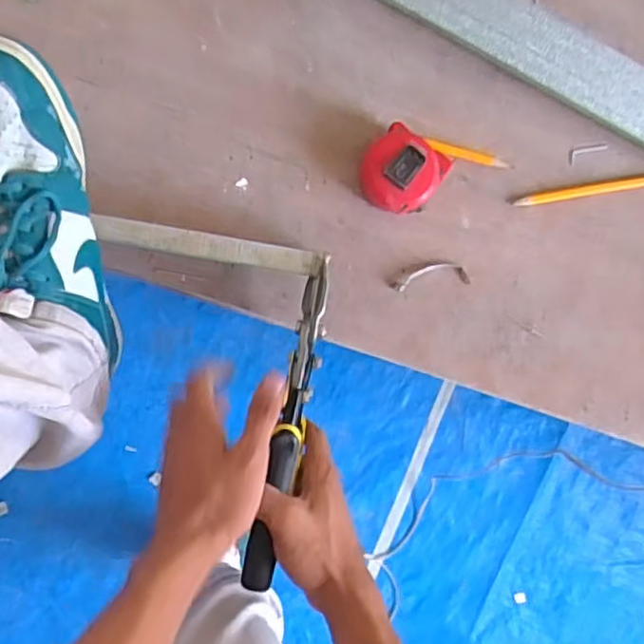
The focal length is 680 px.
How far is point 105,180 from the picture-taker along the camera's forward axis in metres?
0.555

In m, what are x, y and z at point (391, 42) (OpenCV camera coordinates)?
(0.059, -0.238, 0.578)

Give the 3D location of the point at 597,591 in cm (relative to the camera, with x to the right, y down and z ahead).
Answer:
(56.4, 55.1, 138.7)

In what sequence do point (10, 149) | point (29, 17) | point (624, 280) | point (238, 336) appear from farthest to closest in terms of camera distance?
point (238, 336), point (624, 280), point (29, 17), point (10, 149)

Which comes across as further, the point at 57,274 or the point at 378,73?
the point at 378,73

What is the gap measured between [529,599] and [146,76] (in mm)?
1241

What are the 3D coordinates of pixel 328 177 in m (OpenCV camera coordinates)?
(0.005, -0.123, 0.575)

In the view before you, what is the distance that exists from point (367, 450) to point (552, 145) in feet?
2.794

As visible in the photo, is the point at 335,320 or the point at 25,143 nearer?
the point at 25,143

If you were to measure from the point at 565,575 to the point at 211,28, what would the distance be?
125.9 cm

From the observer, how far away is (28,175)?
43.8 centimetres

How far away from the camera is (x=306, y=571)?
0.458m

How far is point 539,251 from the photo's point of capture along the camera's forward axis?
0.596 meters

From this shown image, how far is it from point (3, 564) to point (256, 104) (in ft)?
3.569

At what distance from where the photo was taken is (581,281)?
0.602 m

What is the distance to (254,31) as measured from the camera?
56.7cm

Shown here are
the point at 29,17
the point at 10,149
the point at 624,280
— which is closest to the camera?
the point at 10,149

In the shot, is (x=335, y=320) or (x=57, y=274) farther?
(x=335, y=320)

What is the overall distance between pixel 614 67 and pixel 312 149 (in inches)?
10.15

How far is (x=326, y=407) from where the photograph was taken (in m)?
1.307

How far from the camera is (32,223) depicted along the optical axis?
0.442 meters

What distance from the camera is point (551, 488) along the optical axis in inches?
53.88

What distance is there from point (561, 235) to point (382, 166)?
0.592 feet
